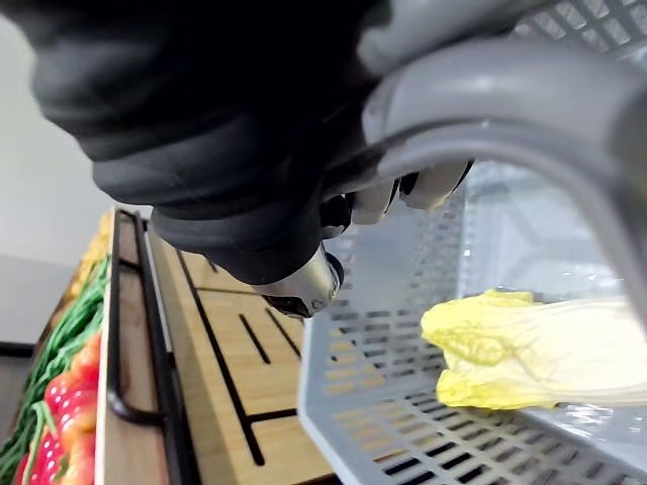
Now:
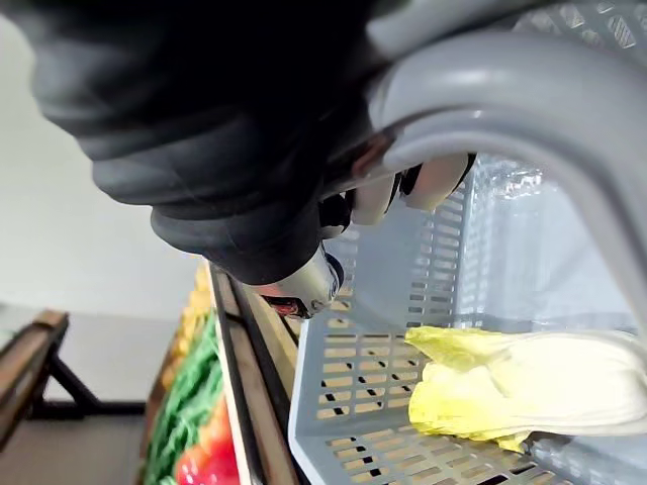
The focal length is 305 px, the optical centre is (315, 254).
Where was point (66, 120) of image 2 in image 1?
on the gripper
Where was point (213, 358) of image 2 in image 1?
[101, 299]
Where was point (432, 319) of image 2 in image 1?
hidden
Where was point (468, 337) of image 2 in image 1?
hidden
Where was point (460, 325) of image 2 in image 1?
hidden
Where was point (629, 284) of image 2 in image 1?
on the gripper
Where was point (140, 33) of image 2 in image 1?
on the gripper
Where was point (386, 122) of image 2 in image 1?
on the gripper
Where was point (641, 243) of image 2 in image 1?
on the gripper
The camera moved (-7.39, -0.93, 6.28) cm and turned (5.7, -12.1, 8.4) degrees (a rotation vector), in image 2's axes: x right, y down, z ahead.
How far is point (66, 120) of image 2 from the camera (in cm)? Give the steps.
Same point in image 1: it moves with the camera, so can't triangulate
Depth by eye ≈ 5.0 cm
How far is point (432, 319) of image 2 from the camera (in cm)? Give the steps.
Same point in image 1: hidden, so can't triangulate
Depth by eye ≈ 35.6 cm
